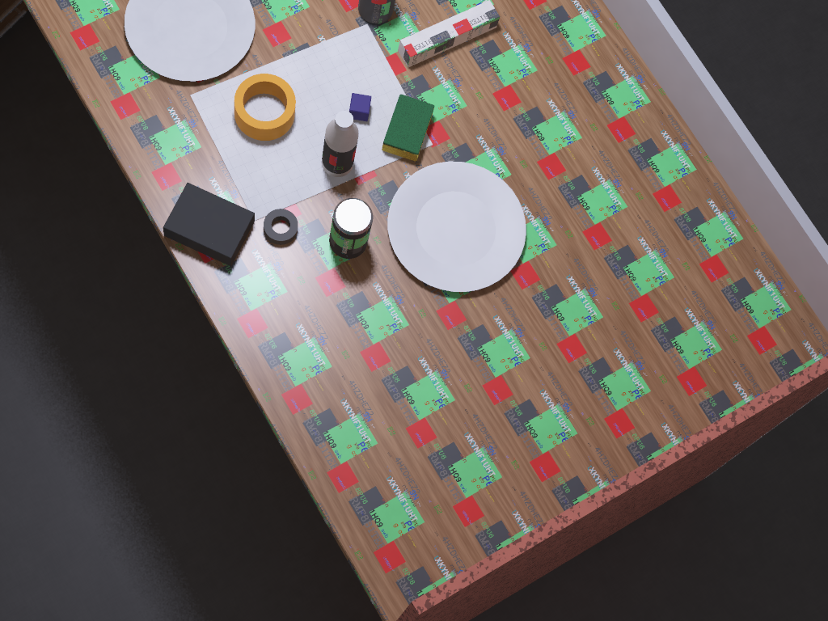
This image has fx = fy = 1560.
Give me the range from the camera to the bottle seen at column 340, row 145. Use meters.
2.6
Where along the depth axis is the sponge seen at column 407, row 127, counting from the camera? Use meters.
2.7
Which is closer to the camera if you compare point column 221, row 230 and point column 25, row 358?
point column 221, row 230
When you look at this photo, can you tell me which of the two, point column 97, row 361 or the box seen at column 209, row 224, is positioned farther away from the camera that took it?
point column 97, row 361
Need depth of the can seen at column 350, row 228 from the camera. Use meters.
2.6
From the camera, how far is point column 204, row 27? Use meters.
2.8
